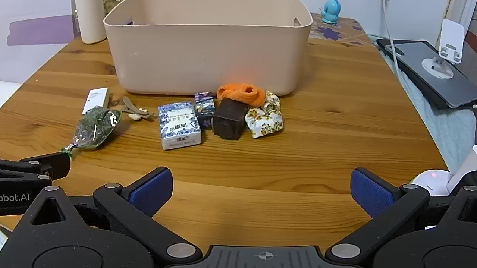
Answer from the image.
the blue-and-white patterned box at [178, 123] width across:
4.6 centimetres.
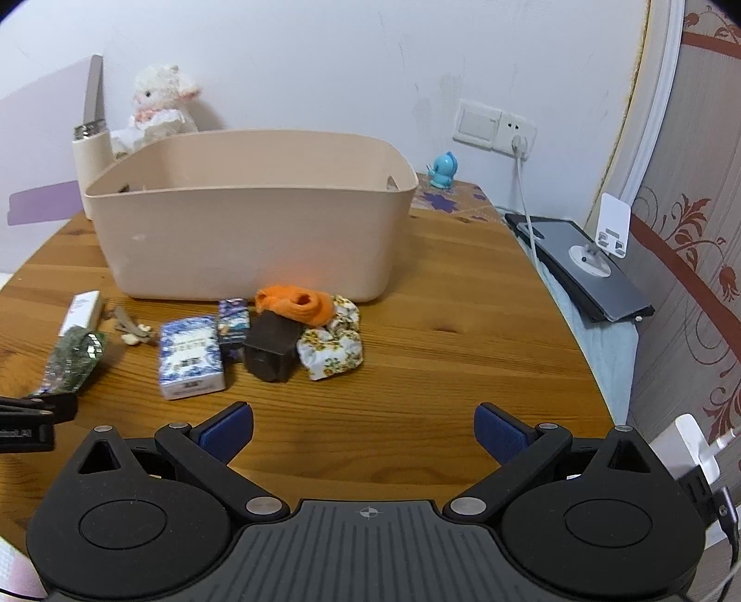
the soft orange cloth at [312, 308] width across:
2.3 centimetres.
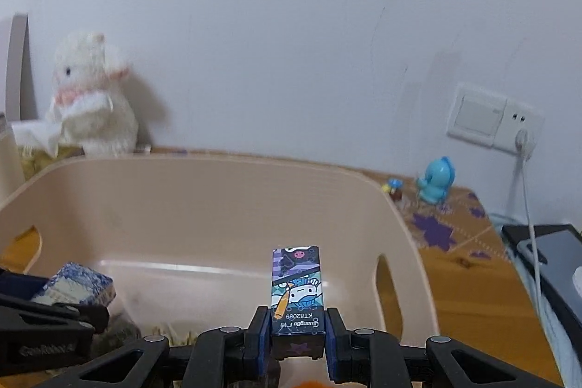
the narrow cartoon-print box at [296, 307] width across:
2.0 centimetres.
